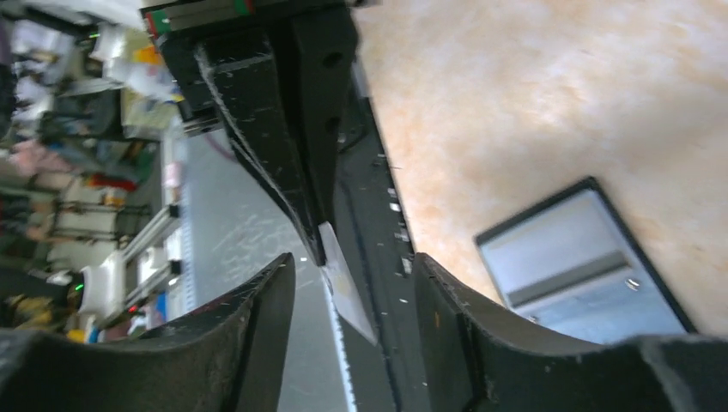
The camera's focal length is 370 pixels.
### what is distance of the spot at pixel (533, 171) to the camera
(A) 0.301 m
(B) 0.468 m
(A) 0.301 m

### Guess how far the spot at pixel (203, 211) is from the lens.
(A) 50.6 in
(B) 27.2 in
(B) 27.2 in

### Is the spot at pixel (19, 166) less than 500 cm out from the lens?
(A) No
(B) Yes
(B) Yes

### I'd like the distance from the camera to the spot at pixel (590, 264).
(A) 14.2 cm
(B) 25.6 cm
(B) 25.6 cm

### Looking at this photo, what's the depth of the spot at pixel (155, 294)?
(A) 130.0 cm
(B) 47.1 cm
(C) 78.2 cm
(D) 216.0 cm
(C) 78.2 cm

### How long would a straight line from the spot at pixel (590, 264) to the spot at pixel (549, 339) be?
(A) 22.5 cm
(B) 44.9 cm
(A) 22.5 cm

